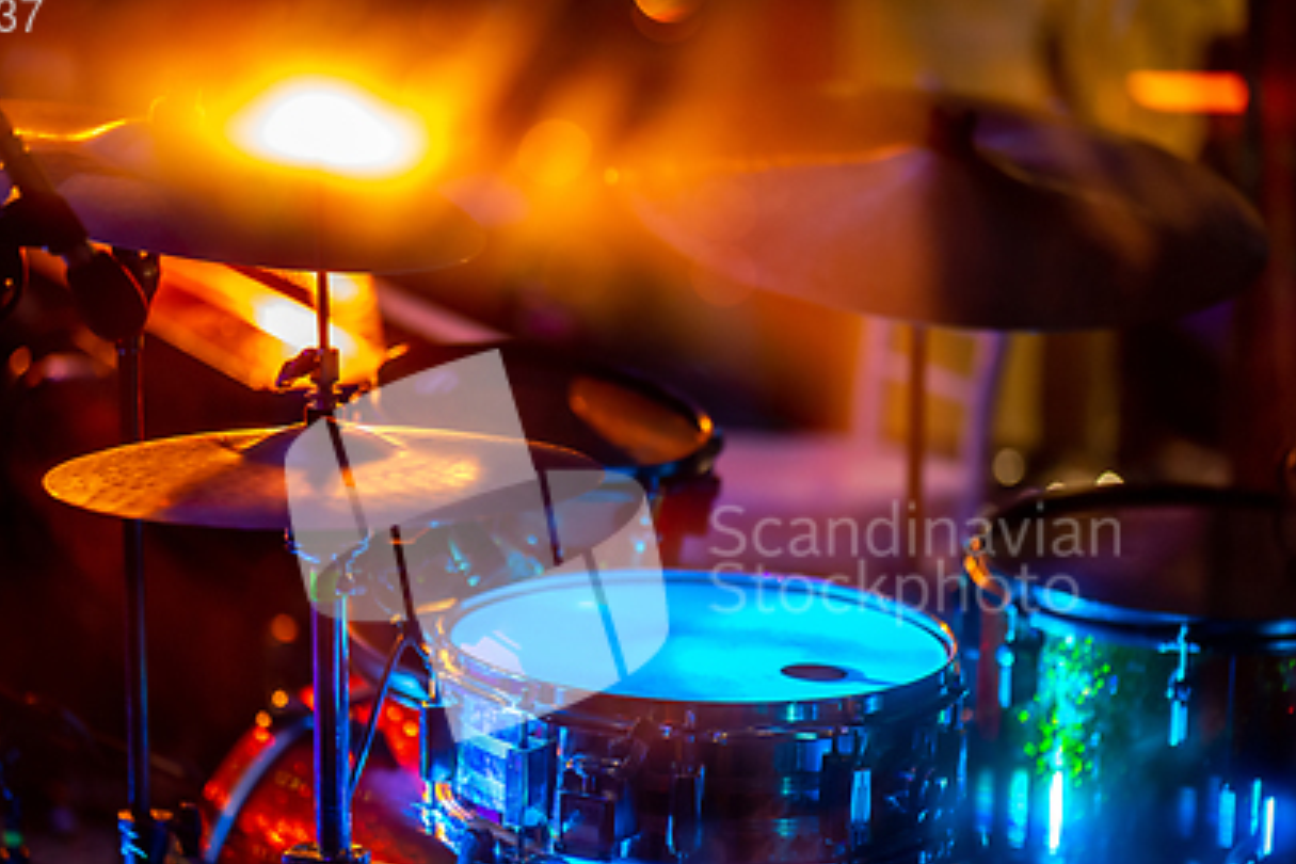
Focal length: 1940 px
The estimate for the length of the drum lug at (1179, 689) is 9 centimetres.
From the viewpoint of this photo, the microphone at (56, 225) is 112 centimetres away.
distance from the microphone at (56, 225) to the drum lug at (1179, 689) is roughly 87 centimetres
